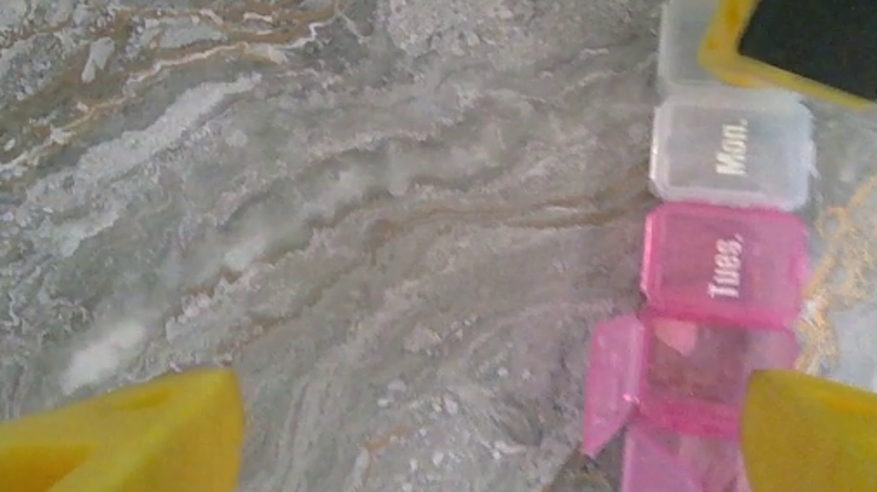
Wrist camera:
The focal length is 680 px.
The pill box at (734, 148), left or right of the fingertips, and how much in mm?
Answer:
64 to the right
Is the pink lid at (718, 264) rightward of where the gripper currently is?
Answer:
yes
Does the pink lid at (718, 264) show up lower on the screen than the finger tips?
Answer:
no
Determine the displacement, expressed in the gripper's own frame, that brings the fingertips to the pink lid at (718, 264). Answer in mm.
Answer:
59 to the right, 30 down, 78 forward
